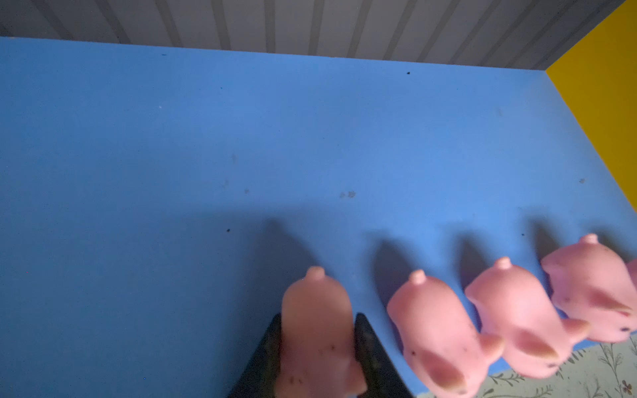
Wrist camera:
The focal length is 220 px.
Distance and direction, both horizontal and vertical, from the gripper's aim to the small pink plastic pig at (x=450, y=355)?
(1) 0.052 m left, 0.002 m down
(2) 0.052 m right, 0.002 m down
2
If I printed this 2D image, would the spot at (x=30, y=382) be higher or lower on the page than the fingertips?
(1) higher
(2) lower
2
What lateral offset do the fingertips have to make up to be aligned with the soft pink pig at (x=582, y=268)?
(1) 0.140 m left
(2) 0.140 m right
2
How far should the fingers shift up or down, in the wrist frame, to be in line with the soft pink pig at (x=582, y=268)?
0.005 m up.
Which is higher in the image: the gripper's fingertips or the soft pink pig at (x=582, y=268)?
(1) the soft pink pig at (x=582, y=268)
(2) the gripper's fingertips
1
